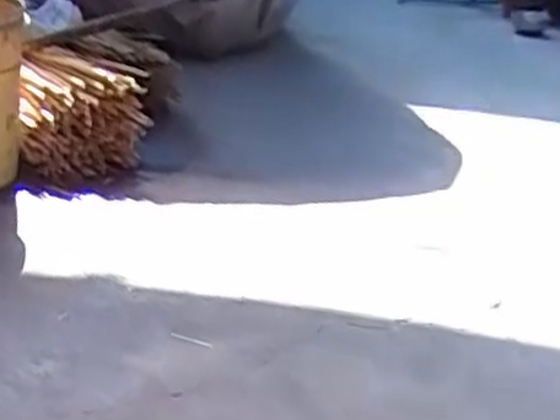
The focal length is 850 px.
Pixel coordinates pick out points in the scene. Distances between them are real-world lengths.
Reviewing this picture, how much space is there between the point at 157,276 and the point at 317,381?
47.7 cm

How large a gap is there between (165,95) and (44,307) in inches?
28.52

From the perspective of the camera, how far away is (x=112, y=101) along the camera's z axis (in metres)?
1.638

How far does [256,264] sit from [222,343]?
0.305m

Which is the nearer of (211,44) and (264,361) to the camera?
(264,361)

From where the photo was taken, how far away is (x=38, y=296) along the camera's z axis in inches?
50.31

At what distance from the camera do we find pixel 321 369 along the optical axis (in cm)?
120.8

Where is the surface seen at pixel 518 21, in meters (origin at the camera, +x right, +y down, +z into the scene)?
(0.753, -0.595, 2.738)

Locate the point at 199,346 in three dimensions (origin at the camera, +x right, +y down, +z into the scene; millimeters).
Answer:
(-115, 196, 1222)

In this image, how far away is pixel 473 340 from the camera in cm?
138.4

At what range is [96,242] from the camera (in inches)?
60.90

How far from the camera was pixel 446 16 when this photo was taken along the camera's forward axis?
9.335 feet

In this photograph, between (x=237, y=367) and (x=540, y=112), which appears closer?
(x=237, y=367)

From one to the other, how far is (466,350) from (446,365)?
0.221 ft

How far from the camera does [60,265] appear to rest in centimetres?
155.1

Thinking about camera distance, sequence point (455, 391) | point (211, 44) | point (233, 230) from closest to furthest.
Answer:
point (455, 391) < point (233, 230) < point (211, 44)

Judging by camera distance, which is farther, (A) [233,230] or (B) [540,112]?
(B) [540,112]

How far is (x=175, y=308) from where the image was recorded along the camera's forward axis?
4.260 feet

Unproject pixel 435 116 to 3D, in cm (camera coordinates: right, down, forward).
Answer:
(39.9, -24.2, 222.2)

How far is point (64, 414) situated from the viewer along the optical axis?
1.051m

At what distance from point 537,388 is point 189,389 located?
0.494 m

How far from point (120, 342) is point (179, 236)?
1.239ft

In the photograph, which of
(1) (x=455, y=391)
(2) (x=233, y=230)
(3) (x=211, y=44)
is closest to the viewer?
(1) (x=455, y=391)
